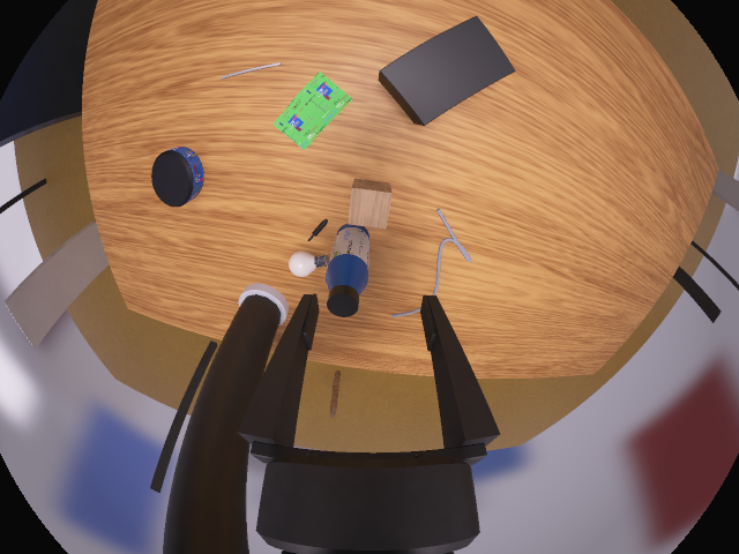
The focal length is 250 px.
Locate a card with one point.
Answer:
(312,110)

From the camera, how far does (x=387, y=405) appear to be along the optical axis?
2.454m

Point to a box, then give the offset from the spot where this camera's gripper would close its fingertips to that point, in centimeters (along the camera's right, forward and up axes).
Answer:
(445, 70), offset (6.8, 1.8, 20.1)

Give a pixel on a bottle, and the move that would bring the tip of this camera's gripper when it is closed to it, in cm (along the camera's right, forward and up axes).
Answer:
[348,270], offset (-2.1, 10.0, 2.2)

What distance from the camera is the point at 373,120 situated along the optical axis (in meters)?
0.257

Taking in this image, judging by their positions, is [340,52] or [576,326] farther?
[576,326]

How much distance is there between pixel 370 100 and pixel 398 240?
0.189 metres

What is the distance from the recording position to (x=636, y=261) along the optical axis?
35.0 centimetres

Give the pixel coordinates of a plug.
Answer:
[319,229]

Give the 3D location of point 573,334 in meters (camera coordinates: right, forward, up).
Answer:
(0.506, 0.480, -0.142)

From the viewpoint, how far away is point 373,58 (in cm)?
21.2

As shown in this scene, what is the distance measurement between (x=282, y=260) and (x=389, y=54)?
1.044ft

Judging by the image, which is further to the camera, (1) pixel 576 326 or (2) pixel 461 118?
(1) pixel 576 326

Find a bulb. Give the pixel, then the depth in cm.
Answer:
(306, 263), 33.9 cm

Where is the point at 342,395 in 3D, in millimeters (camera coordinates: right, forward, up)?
(-268, 2327, -1171)

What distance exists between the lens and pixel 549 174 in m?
0.279

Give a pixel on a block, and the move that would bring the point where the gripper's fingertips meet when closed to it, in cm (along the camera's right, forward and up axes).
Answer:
(370, 203), offset (0.0, 12.3, 9.7)

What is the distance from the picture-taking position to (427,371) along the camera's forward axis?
1.769 feet

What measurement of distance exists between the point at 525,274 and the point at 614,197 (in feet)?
0.753

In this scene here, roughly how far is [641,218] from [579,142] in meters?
0.263

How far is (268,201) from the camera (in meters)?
0.317

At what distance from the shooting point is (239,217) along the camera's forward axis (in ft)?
1.083
